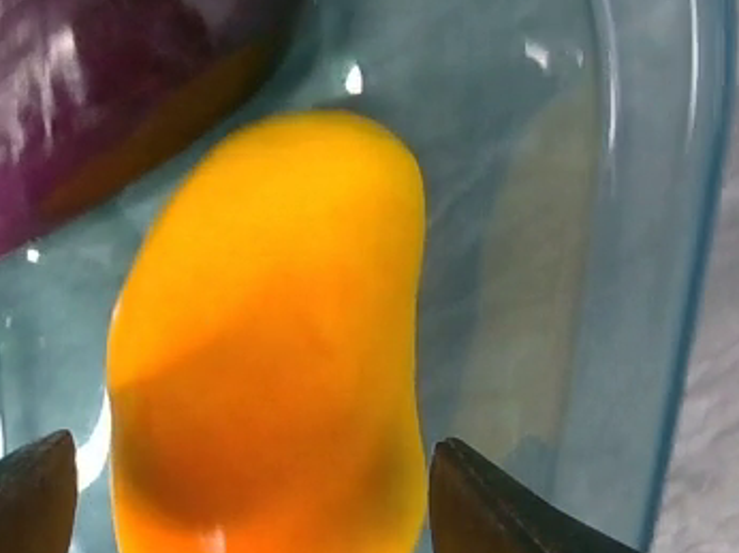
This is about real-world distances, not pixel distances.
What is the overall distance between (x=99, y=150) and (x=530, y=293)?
0.325 ft

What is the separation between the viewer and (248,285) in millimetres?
142

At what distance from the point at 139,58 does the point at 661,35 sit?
10.5 cm

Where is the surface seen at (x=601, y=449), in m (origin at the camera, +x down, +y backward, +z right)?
(0.041, -0.201, 0.054)

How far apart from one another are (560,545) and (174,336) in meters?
0.076

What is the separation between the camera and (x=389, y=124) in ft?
0.593

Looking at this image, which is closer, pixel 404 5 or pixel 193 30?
pixel 193 30

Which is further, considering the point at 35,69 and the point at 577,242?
the point at 577,242

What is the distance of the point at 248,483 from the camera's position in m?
0.143

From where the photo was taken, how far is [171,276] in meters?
0.145

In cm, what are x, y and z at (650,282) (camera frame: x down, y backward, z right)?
(0.2, -19.1, 6.1)

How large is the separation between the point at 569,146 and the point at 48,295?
0.391ft

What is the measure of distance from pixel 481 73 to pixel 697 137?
0.153ft

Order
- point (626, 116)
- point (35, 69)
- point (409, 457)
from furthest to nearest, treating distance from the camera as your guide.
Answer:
point (626, 116) > point (409, 457) > point (35, 69)

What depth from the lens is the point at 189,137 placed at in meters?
0.149

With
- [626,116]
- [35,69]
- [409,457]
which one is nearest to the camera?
[35,69]

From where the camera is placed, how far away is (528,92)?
18.0cm

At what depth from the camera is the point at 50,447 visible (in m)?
0.130

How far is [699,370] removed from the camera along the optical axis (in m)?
0.197

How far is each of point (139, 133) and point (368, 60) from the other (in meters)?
0.057

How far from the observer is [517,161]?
18.3 cm

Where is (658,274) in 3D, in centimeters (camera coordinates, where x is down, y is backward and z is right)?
(0.0, -19.1, 6.3)

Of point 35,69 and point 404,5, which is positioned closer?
point 35,69
